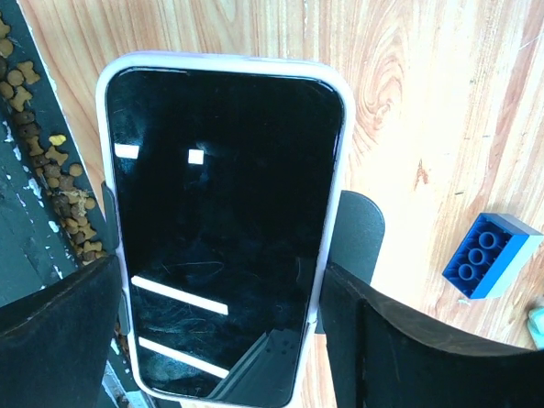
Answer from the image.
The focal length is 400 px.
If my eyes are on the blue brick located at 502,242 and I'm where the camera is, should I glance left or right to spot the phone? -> left
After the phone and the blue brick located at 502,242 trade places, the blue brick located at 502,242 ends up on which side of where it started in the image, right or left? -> left
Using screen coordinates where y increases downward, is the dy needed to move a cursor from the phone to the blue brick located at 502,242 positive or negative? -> positive
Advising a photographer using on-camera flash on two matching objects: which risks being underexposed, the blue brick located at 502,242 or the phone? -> the blue brick
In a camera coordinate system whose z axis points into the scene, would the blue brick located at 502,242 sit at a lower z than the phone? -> no
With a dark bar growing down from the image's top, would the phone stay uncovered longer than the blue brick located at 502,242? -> no
